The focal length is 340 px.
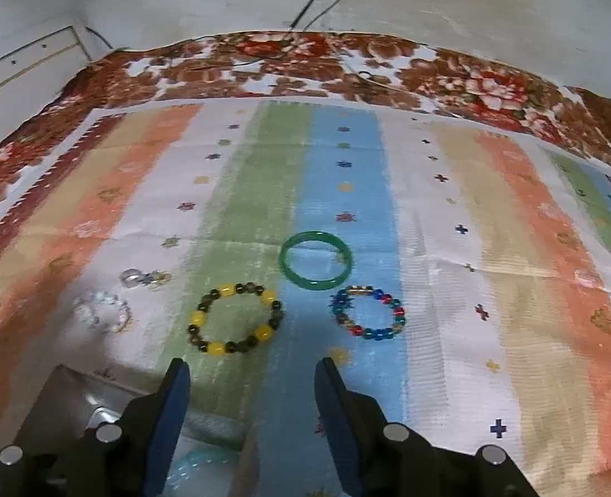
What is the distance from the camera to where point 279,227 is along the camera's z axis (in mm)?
382

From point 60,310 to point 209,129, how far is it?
402 millimetres

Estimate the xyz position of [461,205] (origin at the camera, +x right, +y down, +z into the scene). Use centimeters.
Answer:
(20.9, -6.0, 42.1)

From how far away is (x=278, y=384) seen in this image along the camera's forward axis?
0.248 meters

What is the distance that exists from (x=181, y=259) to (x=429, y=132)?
491 millimetres

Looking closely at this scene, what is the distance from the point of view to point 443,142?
0.556 metres

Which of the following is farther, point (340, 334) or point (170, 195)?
point (170, 195)

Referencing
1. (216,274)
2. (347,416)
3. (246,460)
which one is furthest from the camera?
(216,274)

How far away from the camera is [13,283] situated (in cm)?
30.1

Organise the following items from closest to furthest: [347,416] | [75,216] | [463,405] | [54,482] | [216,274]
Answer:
[54,482] < [347,416] < [463,405] < [216,274] < [75,216]

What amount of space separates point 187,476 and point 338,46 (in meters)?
1.013

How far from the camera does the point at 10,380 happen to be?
0.211 m

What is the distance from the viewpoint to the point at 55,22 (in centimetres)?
77.5

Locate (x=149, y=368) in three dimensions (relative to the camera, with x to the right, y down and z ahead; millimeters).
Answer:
(-127, 98, 249)

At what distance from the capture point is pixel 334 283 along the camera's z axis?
1.062 feet

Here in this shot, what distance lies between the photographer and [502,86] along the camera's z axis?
28.35 inches

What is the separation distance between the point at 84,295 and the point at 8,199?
0.369m

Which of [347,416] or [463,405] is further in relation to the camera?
[463,405]

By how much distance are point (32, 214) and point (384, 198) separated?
519 millimetres

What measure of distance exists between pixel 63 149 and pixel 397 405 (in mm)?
741

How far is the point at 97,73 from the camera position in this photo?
838 mm

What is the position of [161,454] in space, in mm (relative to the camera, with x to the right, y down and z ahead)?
(-35, 52, 69)

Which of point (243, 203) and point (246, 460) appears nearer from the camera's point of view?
point (246, 460)
